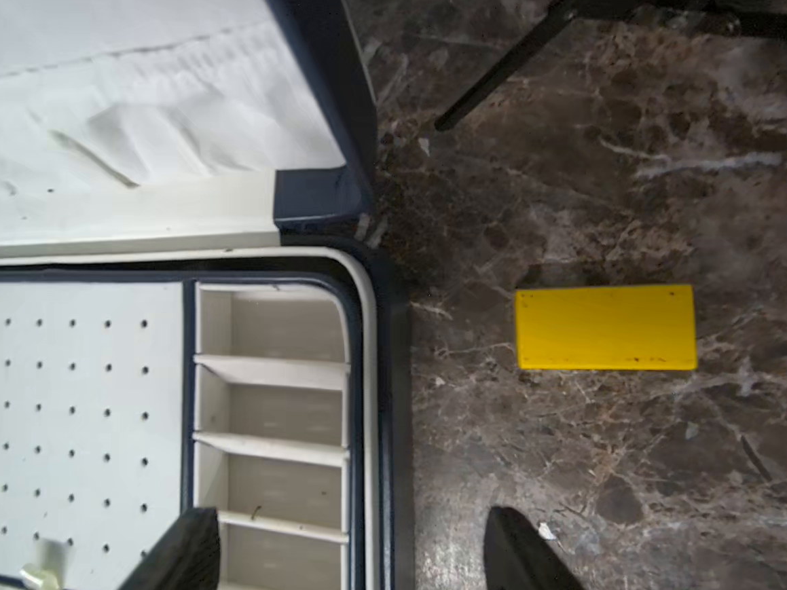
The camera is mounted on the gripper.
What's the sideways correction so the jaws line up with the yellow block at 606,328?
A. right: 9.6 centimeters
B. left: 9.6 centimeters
A
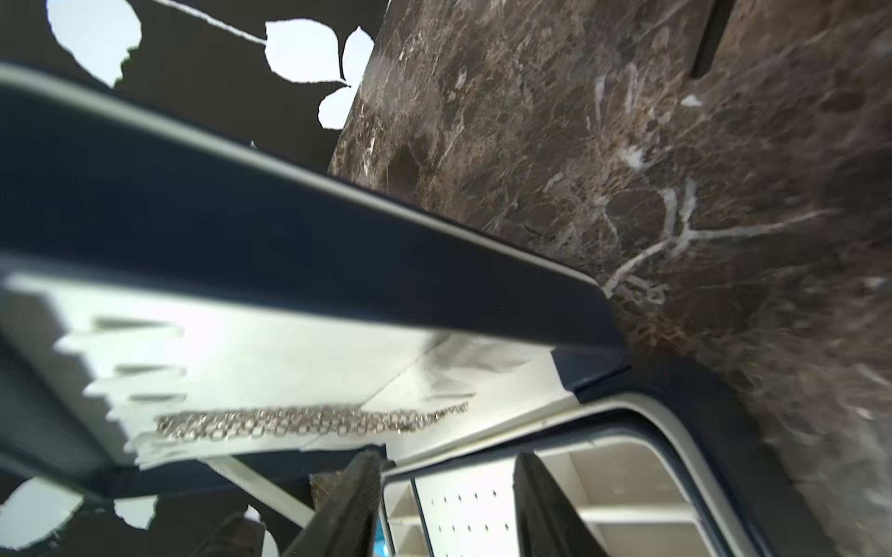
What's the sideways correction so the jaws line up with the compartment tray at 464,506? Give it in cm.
Right: 1.2 centimeters
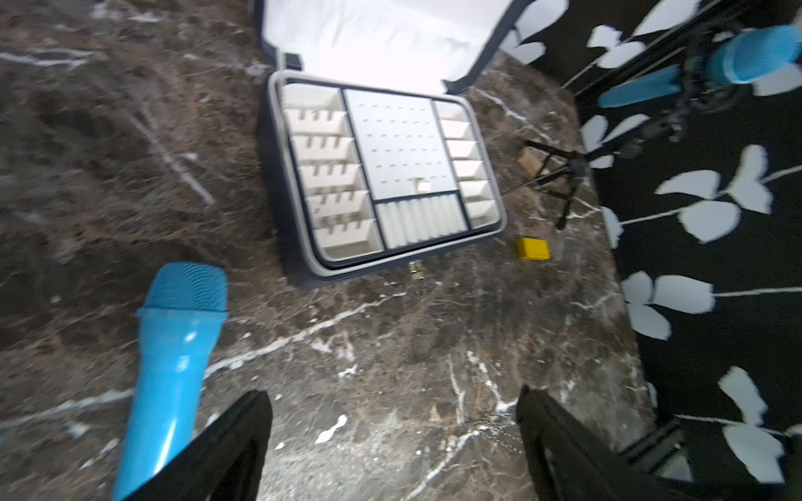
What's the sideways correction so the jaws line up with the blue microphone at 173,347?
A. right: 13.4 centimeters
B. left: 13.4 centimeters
B
